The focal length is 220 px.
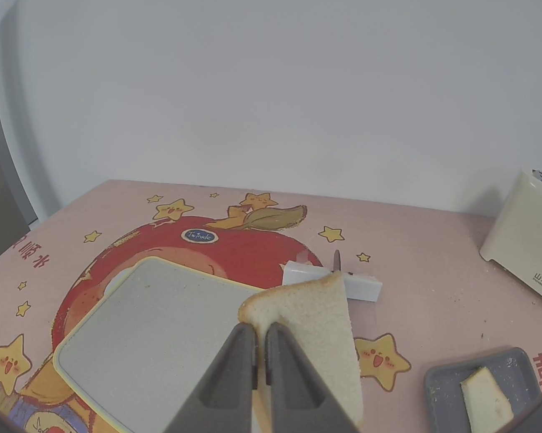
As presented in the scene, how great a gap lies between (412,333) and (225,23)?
0.548 metres

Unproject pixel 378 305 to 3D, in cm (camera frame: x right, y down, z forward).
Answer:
(12.9, 10.6, 23.3)

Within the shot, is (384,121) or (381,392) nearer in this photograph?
(381,392)

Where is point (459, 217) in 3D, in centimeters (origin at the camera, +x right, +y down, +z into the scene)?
(41.4, 0.2, 38.8)

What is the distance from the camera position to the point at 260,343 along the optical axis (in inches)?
3.13

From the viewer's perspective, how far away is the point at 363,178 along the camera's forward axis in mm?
418

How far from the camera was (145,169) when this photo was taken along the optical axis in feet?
1.692

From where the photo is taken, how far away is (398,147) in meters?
0.369

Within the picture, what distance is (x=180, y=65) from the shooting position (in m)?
0.361

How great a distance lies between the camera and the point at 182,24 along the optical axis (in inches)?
12.30

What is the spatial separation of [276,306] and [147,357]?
183 millimetres

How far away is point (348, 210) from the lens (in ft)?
1.348

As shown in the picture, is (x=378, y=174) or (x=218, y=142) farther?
(x=218, y=142)

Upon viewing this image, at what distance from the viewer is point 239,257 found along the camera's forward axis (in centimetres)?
30.4

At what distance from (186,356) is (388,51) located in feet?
1.695

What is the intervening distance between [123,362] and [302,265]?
226 mm

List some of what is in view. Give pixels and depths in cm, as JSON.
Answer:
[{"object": "bread slice", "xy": [317, 337], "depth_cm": 9.0}]
